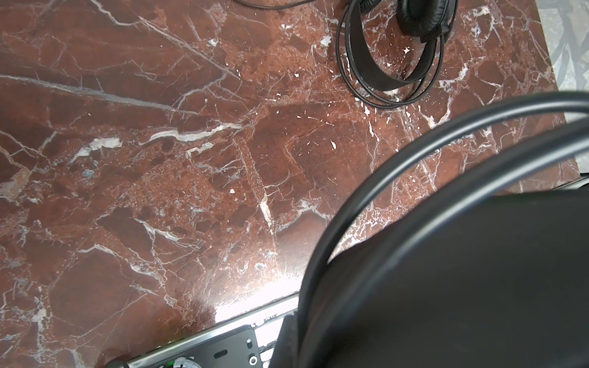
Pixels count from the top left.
Could you estimate how far pixel (154, 32) is from the camera?
A: 1634 millimeters B: 593 millimeters C: 985 millimeters D: 357 millimeters
D
Distance, pixel (301, 75) to pixel (400, 95)?
A: 379 millimeters B: 183 millimeters C: 89 millimeters
B
Length of the straight line joining pixel (75, 40) and pixel (100, 15)?
A: 22 millimeters B: 42 millimeters
B
How far away from the viewer does pixel (75, 40) sit?
A: 232 millimeters B: 162 millimeters C: 333 millimeters
C
